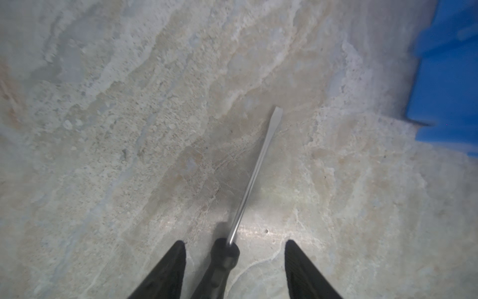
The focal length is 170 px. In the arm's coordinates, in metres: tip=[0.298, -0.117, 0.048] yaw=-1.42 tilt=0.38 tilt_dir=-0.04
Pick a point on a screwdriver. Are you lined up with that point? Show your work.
Screwdriver: at (224, 251)
Going straight down, the gripper lands at: (232, 214)
Error right in the picture ≈ -0.006 m
Error up in the picture ≈ -0.022 m
Picture right, in the arm's axes = (cos(yaw), sin(yaw)) = (cos(-1.42), sin(-1.42)) = (0.150, -0.989)
Picture up, in the arm's axes = (-sin(yaw), cos(yaw)) = (0.989, 0.150)
Move = error right · picture right + error up · picture up = -0.006 · (0.150, -0.989) + (-0.022) · (0.989, 0.150) = (-0.023, 0.003) m
Goal = tip + move = (0.298, -0.117) + (-0.023, 0.003) = (0.275, -0.114) m
Length of the move = √((-0.023)² + 0.003²) = 0.023 m
Lined up (within 0.02 m)? 0.023 ≥ 0.02, so no
